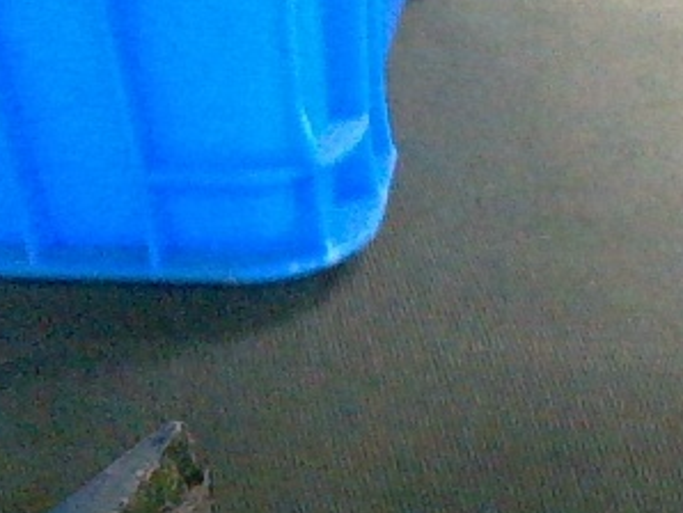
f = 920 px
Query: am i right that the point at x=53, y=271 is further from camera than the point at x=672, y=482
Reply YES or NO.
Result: YES
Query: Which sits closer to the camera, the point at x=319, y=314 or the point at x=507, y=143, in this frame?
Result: the point at x=319, y=314
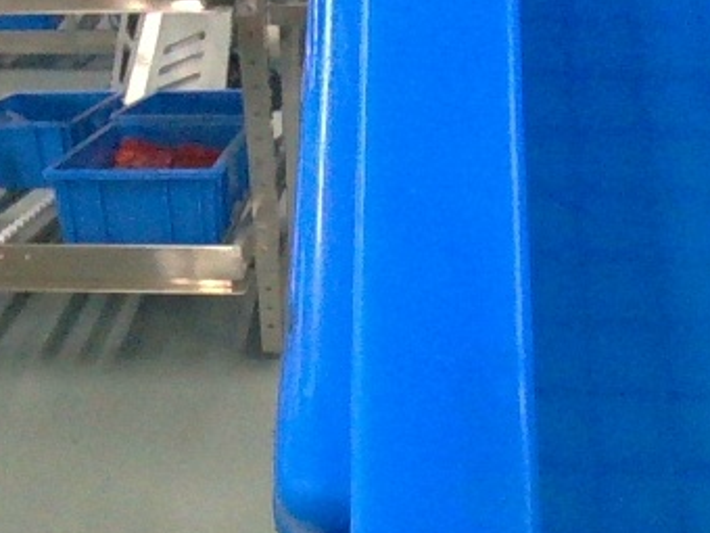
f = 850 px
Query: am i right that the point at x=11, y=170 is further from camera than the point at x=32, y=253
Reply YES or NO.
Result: YES
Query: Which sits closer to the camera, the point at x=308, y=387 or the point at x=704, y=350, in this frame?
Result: the point at x=308, y=387
